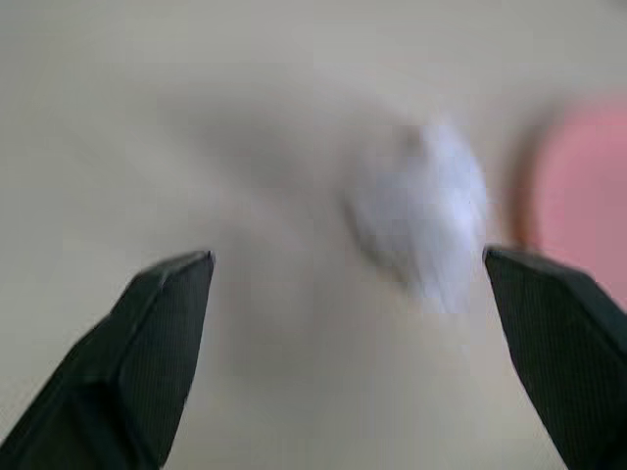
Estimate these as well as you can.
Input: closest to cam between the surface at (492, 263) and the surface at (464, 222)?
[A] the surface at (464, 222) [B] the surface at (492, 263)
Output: [B] the surface at (492, 263)
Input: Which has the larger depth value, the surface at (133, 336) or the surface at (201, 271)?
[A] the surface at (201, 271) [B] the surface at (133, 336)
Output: [A] the surface at (201, 271)
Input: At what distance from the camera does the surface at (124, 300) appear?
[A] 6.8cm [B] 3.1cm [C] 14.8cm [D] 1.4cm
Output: [A] 6.8cm
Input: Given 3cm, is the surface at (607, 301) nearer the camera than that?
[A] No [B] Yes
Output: [A] No
